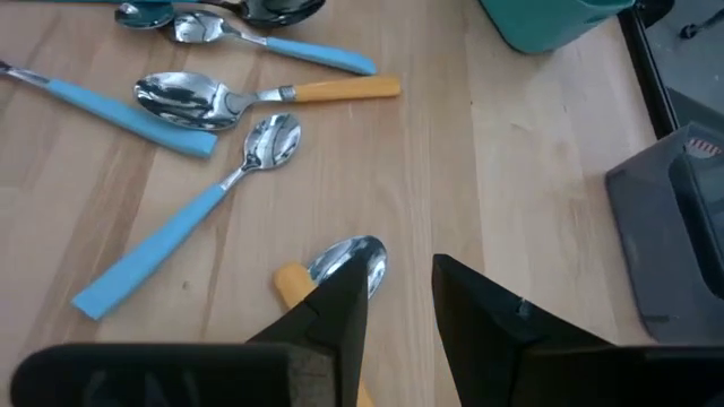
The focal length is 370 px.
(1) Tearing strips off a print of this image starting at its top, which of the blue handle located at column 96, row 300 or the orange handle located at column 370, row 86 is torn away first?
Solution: The orange handle
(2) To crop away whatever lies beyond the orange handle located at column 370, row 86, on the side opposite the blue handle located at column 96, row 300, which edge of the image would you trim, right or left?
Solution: Right
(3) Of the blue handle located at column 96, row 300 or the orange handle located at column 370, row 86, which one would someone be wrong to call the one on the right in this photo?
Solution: The blue handle
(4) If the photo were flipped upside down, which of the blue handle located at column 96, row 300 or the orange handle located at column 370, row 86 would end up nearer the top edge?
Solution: The blue handle
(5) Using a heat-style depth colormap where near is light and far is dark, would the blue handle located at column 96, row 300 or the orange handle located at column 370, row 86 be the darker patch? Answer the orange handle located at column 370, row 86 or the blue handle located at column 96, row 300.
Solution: The orange handle
